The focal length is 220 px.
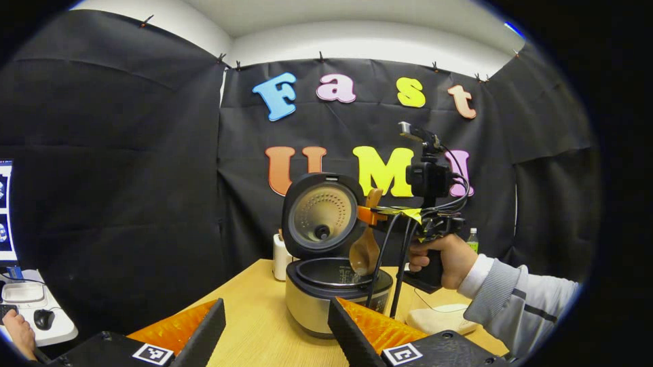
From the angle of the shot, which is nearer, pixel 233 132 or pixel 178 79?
pixel 178 79

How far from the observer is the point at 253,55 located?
1231 millimetres

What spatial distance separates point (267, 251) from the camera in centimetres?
102.6

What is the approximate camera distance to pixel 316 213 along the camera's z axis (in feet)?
1.81

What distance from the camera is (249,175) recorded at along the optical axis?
1.05m

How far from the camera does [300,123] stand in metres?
1.12

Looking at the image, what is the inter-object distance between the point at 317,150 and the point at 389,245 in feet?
2.15

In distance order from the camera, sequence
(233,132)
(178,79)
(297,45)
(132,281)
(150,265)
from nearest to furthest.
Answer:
(132,281)
(150,265)
(178,79)
(233,132)
(297,45)

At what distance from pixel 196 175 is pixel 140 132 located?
1.227ft

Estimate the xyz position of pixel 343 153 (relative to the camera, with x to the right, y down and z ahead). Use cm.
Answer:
(8.8, -17.3, 109.9)

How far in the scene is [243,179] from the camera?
3.438ft

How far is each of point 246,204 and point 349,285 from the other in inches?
31.47

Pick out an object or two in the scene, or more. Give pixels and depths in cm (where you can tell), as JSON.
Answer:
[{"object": "white chopstick holder", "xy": [280, 257], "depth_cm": 69.0}, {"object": "wooden table", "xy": [258, 349], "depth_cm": 27.6}, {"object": "monitor desk", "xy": [62, 325]}, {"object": "wooden spoon", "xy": [365, 248]}, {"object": "rice cooker", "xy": [326, 301]}, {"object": "pale container", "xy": [440, 318]}]

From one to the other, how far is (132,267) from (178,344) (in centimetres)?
86.3

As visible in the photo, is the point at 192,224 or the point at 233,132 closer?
the point at 192,224

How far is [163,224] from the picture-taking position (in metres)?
0.70

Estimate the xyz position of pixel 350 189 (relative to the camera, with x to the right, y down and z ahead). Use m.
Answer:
(0.062, 0.017, 0.551)

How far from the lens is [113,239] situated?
1.538 ft
